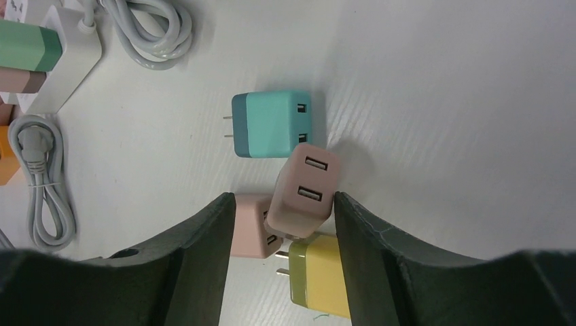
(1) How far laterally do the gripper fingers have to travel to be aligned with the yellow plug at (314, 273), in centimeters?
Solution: 2 centimeters right
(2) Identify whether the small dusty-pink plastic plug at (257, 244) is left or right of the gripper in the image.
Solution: left
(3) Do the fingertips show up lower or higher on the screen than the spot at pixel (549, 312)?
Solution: higher
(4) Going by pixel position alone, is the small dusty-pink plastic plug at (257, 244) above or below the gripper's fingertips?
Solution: below
